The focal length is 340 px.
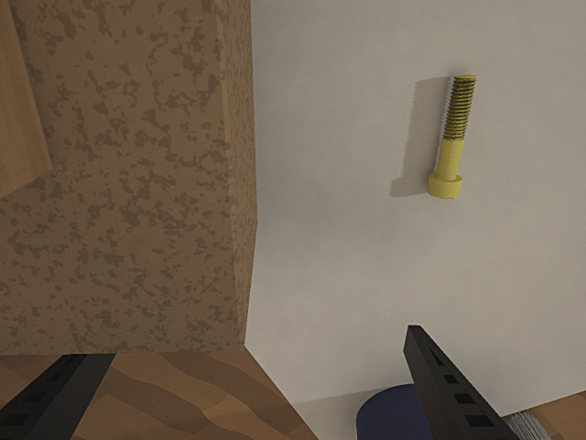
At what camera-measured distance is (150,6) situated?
0.174 feet

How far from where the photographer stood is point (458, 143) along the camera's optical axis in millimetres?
129

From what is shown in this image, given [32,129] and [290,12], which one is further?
[290,12]

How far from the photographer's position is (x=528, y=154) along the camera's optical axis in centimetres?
14.3

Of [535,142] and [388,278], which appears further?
[388,278]

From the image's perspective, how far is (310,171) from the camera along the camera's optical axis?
0.467ft

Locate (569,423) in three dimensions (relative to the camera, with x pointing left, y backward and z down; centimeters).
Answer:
(-18.6, -23.1, 13.7)

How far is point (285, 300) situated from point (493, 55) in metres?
0.134

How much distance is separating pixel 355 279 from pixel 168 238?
0.115m

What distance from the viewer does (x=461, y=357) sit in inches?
7.75

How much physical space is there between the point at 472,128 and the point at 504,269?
7.6 cm

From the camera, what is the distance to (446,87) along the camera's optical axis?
130 millimetres

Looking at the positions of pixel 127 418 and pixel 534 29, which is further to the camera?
pixel 127 418

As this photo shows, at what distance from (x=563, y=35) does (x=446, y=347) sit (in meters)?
0.154

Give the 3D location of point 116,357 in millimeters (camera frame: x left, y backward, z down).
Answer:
(95, -186, 74)

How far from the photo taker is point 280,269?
16.4 cm

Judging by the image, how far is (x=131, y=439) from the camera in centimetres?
21.9
